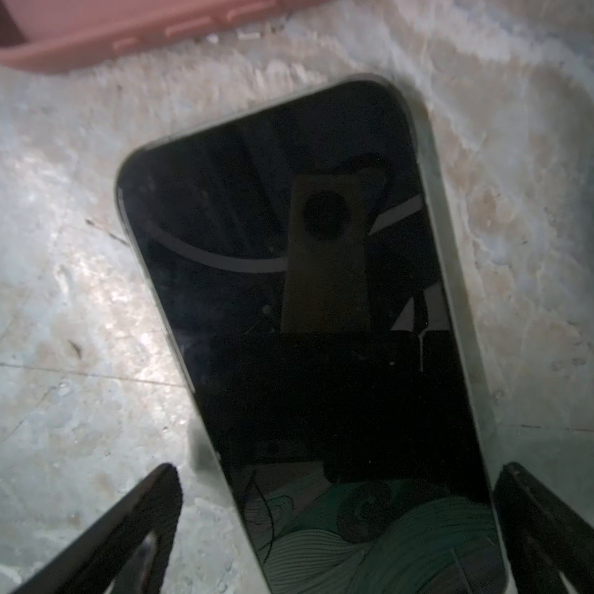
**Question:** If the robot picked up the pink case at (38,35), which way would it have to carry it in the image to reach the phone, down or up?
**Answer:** Down

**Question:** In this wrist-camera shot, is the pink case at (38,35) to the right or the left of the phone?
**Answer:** Left

